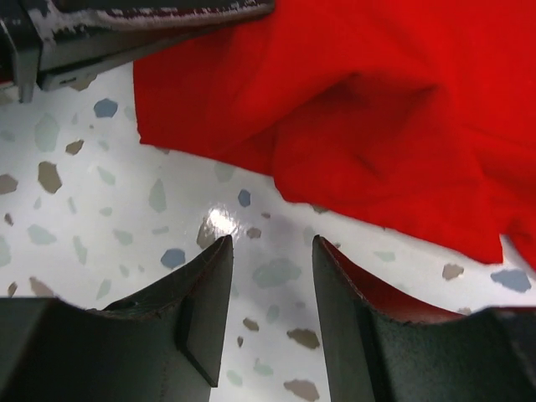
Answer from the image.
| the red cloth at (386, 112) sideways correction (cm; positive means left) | -5.9 |
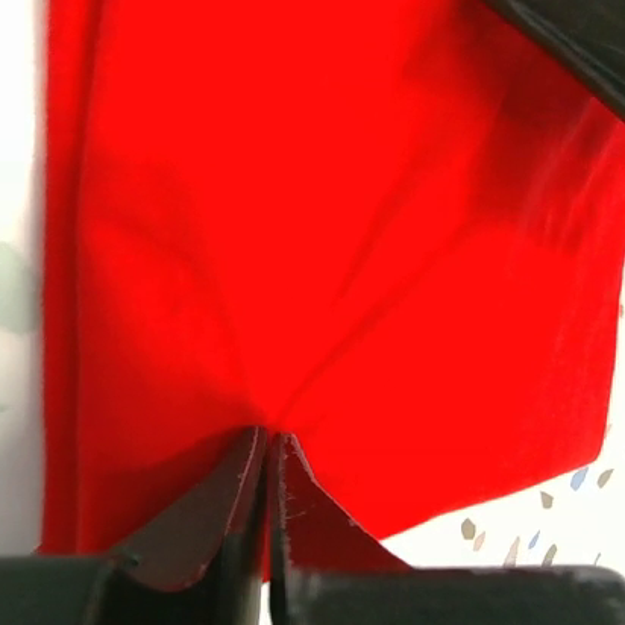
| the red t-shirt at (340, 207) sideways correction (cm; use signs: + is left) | -1.9 |
